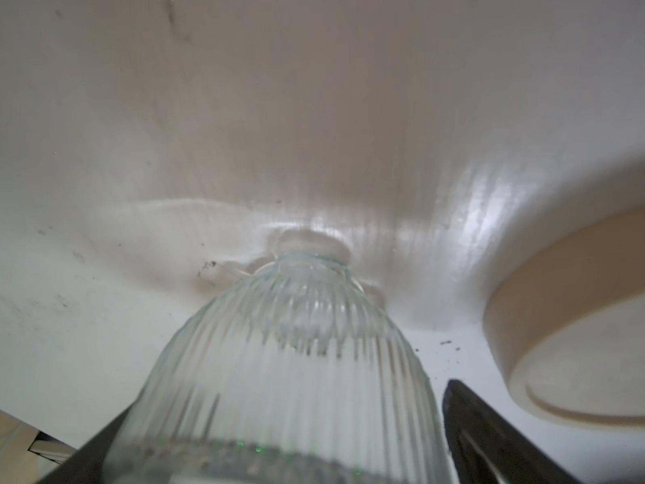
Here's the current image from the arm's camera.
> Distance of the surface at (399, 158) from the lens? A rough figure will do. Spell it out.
Sixty-nine millimetres
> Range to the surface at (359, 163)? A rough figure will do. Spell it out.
Seventy millimetres
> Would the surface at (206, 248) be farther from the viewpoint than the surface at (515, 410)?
No
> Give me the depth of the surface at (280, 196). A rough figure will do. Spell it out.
Seventy-nine millimetres
